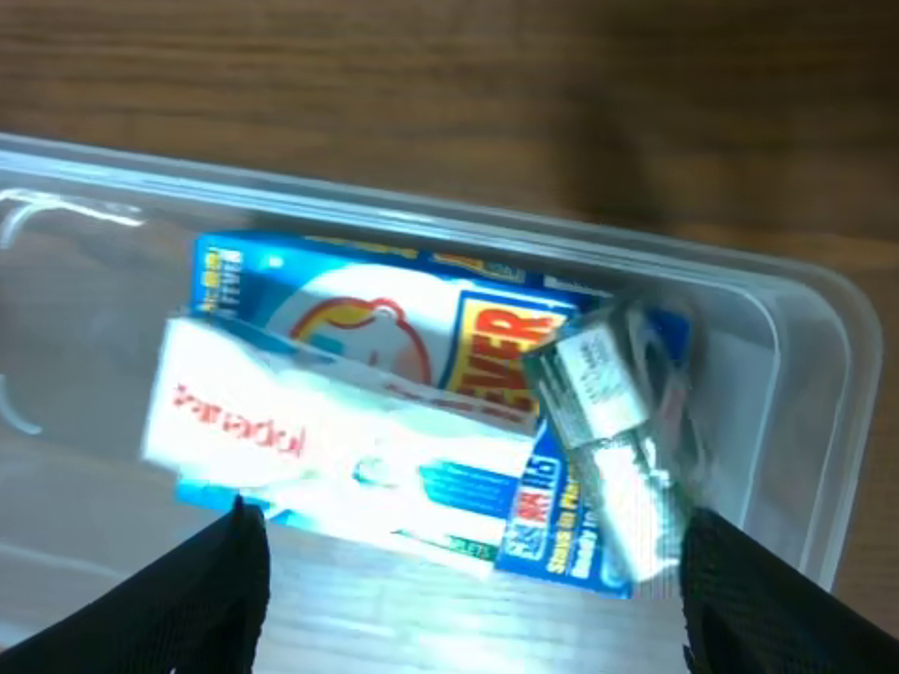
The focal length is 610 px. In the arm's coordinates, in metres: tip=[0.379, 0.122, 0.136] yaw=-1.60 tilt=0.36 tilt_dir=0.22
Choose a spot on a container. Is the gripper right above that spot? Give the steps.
Container: at (40, 231)
Going straight down, the gripper lands at: (503, 425)
Error right in the picture ≈ -0.199 m
Error up in the picture ≈ 0.065 m
Picture right, in the arm's axes = (cos(yaw), sin(yaw)) = (cos(-1.60), sin(-1.60)) = (-0.029, -1.000)
Picture up, in the arm's axes = (-sin(yaw), cos(yaw)) = (1.000, -0.029)
Move = error right × picture right + error up × picture up = -0.199 × (-0.029, -1.000) + 0.065 × (1.000, -0.029) = (0.071, 0.197) m
Goal = tip + move = (0.379, 0.122) + (0.071, 0.197) = (0.450, 0.319) m
Length of the move = √(0.071² + 0.197²) = 0.209 m
Lined up (within 0.02 m)? 0.209 ≥ 0.02, so no
